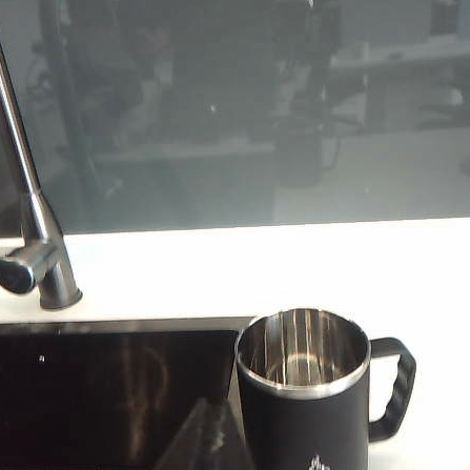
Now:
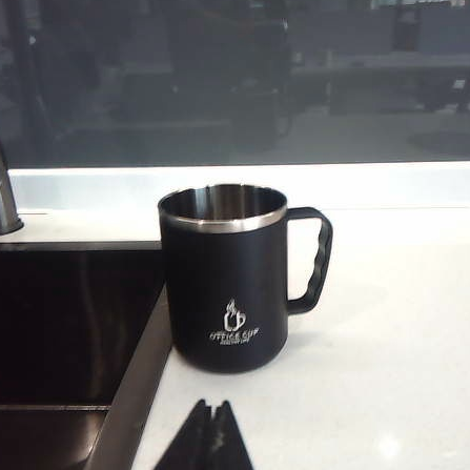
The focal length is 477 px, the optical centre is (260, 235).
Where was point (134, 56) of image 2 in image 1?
[183, 123]
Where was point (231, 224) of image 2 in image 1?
[316, 390]
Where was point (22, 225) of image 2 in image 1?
[81, 295]
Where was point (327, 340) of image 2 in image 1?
[408, 465]
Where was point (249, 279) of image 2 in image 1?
[334, 435]
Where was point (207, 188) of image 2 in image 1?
[281, 314]
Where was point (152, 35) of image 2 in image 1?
[201, 102]
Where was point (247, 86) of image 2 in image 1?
[298, 147]
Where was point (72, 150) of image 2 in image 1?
[124, 215]
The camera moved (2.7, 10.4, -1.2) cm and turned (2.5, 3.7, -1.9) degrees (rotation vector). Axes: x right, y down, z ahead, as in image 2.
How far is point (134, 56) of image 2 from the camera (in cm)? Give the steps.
Match in image 1: (183, 123)
Lens distortion: small
Corrected for the turn = (183, 123) rotated by (-2.5, -3.7, 1.9) degrees = (155, 141)
Shift in y = 141 - 56 = 85 px
Pixels from centre = 141 - 235 = -94 px
Depth = (focal length × move down - pixels from centre × move ahead) / shift = (477 × 10.4 - (-94) × (-1.2)) / 85 = (4960.8 - 112.8) / 85 = 4848 / 85 = 57.0 cm
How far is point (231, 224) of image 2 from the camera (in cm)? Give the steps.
Match in image 1: (316, 390)
Lens distortion: small
Corrected for the turn = (316, 390) rotated by (-2.5, -3.7, 1.9) degrees = (280, 414)
Shift in y = 414 - 224 = 190 px
Pixels from centre = 414 - 235 = 179 px
Depth = (focal length × move down - pixels from centre × move ahead) / shift = (477 × 10.4 - 179 × (-1.2)) / 190 = (4960.8 - (-214.8)) / 190 = 5175.6 / 190 = 27.2 cm
